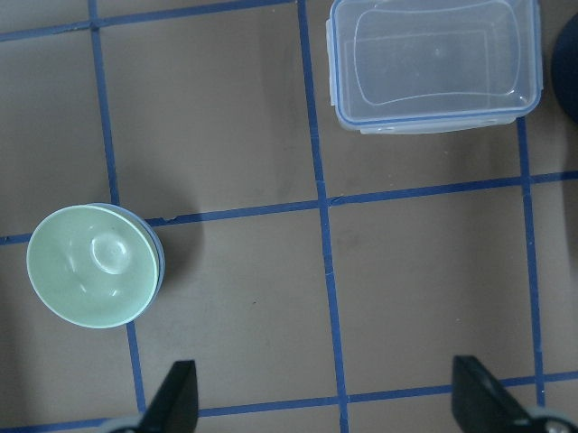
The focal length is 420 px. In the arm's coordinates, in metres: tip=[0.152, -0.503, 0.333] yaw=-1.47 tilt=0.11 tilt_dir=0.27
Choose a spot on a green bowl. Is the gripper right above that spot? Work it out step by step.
Green bowl: pixel (90, 265)
Where the gripper would land: (309, 268)
Offset right in the image ≈ -0.255 m
Offset up in the image ≈ 0.008 m
Image right, in the arm's axes = (cos(yaw), sin(yaw)) = (cos(-1.47), sin(-1.47)) = (0.101, -0.995)
Image up, in the arm's axes = (-sin(yaw), cos(yaw)) = (0.995, 0.101)
Move = offset right × image right + offset up × image up = -0.255 × (0.101, -0.995) + 0.008 × (0.995, 0.101) = (-0.018, 0.255) m
New position = tip + move = (0.152, -0.503) + (-0.018, 0.255) = (0.134, -0.248) m
Distance to move = √((-0.018)² + 0.255²) = 0.256 m
Lined up (within 0.02 m)? 0.256 ≥ 0.02, so no
